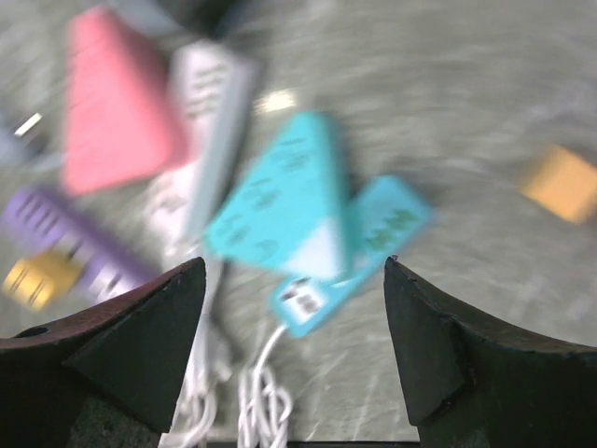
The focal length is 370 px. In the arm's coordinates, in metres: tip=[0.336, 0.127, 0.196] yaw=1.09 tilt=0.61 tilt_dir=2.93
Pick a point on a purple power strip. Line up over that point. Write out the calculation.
Purple power strip: at (40, 217)
Going straight down, the gripper lands at: (333, 197)
Gap right in the picture ≈ -0.283 m
Gap up in the picture ≈ -0.035 m
Picture right, in the arm's axes = (cos(yaw), sin(yaw)) = (cos(1.09), sin(1.09)) = (0.462, 0.887)
Picture up, in the arm's axes = (-sin(yaw), cos(yaw)) = (-0.887, 0.462)
Move = gap right * picture right + gap up * picture up = -0.283 * (0.462, 0.887) + (-0.035) * (-0.887, 0.462) = (-0.100, -0.267) m
New position = tip + move = (0.336, 0.127) + (-0.100, -0.267) = (0.236, -0.140) m
Length of the move = sqrt((-0.100)^2 + (-0.267)^2) = 0.285 m
Lined up already (within 0.02 m)? 0.285 >= 0.02, so no
